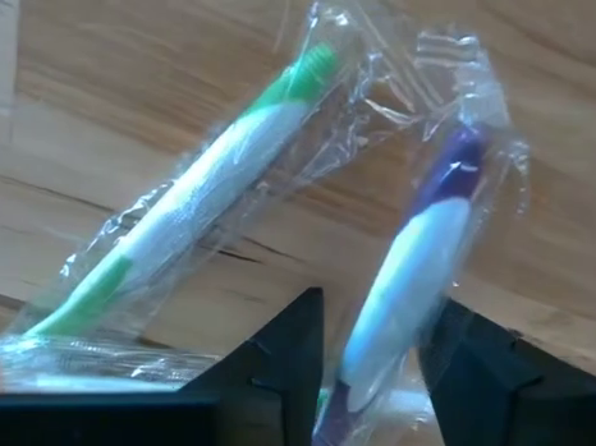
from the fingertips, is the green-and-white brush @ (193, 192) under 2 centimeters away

no

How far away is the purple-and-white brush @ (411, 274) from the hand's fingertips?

around 0.02 meters

